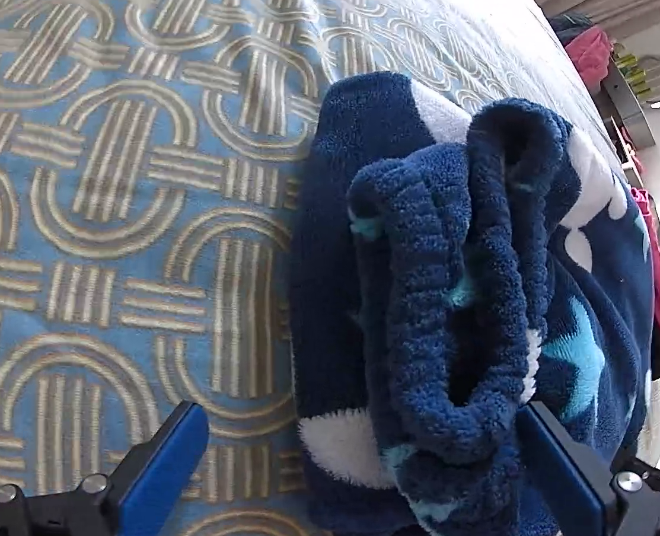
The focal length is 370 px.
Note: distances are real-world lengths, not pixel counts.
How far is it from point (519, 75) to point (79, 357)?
523mm

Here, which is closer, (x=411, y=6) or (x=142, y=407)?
(x=142, y=407)

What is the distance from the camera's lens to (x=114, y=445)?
8.9cm

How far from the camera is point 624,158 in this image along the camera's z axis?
5.259 feet

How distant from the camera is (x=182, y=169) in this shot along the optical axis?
0.422 feet

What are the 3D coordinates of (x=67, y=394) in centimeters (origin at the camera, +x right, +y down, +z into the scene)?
(-8.2, 3.6, 8.6)

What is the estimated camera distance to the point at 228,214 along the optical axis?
0.135 metres

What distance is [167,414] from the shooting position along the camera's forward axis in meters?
0.102

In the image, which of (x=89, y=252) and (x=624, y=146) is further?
(x=624, y=146)

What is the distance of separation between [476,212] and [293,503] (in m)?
0.117

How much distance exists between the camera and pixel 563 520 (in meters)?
0.059

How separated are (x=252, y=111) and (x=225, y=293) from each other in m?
0.085

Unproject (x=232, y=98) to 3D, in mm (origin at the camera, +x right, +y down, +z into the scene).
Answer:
(-45, -78, 150)

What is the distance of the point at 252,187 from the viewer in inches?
5.65

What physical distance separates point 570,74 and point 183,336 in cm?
104.3

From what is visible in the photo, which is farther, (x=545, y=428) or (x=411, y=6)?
(x=411, y=6)

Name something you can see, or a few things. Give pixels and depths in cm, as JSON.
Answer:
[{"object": "bed", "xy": [78, 225], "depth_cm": 10.2}, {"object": "navy fleece pants", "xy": [469, 308], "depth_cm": 9.5}]

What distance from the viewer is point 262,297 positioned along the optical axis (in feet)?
0.435
